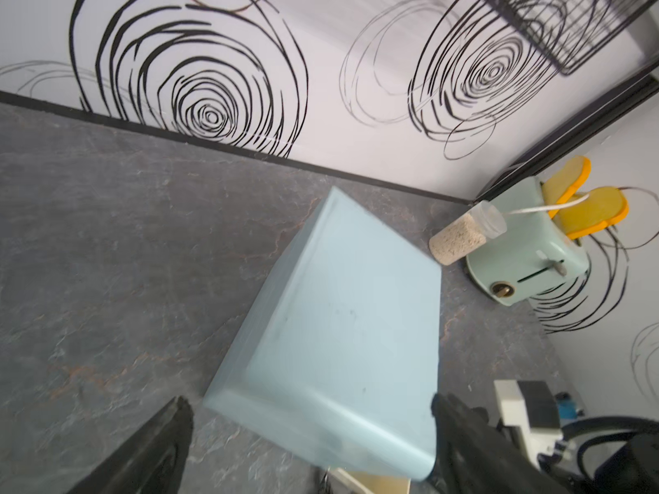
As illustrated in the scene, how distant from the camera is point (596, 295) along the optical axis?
646 mm

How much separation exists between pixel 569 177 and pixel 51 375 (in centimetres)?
76.3

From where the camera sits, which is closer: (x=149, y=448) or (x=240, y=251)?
(x=149, y=448)

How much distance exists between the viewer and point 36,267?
241 millimetres

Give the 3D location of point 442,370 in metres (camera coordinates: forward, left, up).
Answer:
(0.447, -0.177, -0.182)

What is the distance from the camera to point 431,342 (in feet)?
0.728

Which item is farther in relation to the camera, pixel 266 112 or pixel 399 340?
pixel 266 112

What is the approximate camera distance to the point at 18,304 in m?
0.224

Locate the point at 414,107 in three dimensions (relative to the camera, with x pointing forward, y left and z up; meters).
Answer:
(0.543, -0.159, 0.250)

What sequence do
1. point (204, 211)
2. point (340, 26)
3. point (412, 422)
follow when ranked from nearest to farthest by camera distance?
point (412, 422), point (204, 211), point (340, 26)

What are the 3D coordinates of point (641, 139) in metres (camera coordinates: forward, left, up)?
(0.610, -0.633, 0.205)

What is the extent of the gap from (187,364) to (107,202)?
196 mm

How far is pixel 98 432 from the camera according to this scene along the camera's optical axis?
214 mm

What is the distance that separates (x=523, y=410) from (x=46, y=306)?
0.449m

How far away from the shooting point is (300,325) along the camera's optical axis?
169 mm

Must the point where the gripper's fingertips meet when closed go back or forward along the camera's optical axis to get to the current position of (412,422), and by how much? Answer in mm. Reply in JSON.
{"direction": "forward", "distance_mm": 85}

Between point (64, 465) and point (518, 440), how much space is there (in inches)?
15.42

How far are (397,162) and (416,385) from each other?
531 mm

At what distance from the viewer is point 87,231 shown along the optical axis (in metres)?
0.277

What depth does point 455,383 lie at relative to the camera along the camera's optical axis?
44.7 cm

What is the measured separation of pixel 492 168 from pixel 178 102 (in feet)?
2.518

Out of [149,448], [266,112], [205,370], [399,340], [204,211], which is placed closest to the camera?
[149,448]

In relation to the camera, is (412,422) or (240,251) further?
(240,251)

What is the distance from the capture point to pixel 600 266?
645 millimetres

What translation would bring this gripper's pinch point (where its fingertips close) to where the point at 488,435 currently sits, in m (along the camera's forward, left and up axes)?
(-0.020, -0.047, 0.005)

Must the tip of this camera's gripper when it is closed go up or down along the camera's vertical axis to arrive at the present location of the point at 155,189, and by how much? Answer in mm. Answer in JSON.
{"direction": "up", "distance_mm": 119}

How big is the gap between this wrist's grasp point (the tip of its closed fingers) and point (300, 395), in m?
0.063
